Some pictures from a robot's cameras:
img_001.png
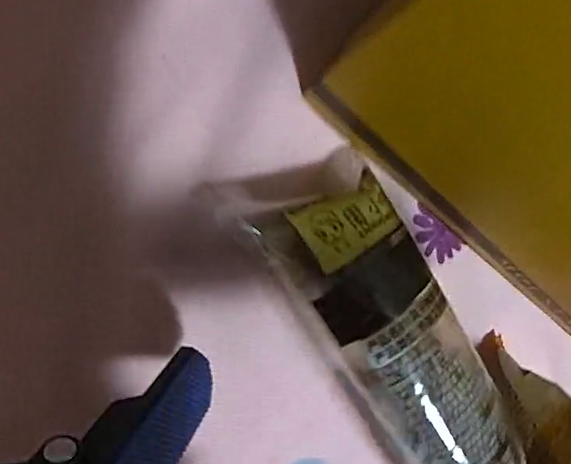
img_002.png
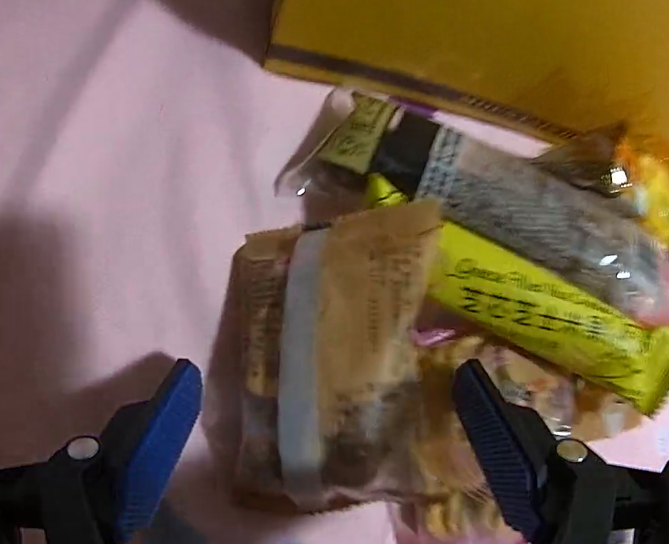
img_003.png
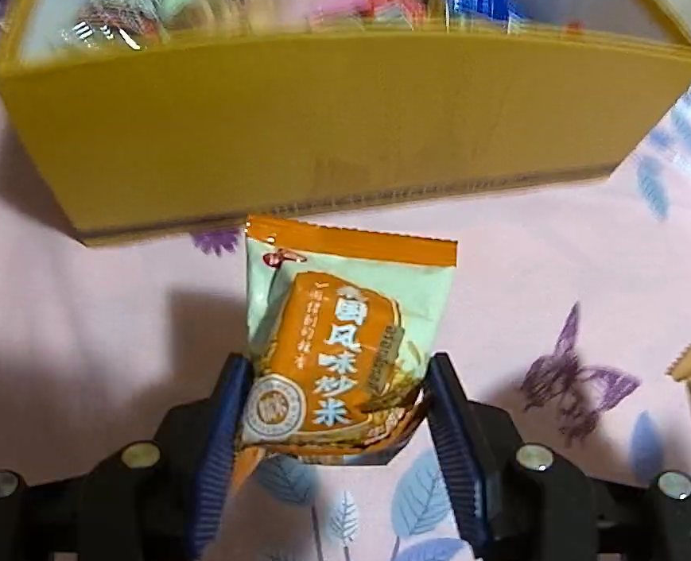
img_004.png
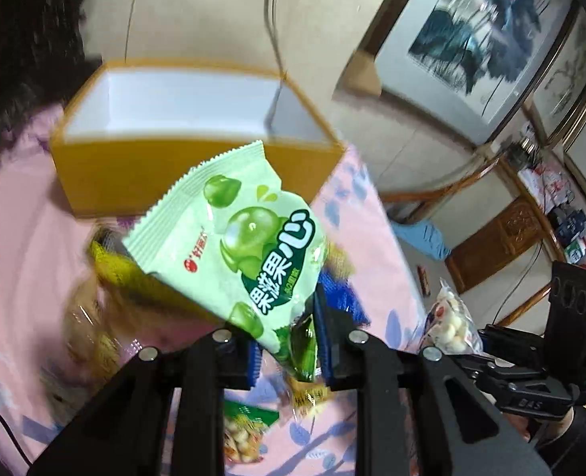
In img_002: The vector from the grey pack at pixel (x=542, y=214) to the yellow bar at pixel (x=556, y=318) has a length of 3.8cm.
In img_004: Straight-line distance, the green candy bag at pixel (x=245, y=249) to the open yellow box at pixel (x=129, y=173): 18.0cm.
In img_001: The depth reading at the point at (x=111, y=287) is 13.5cm.
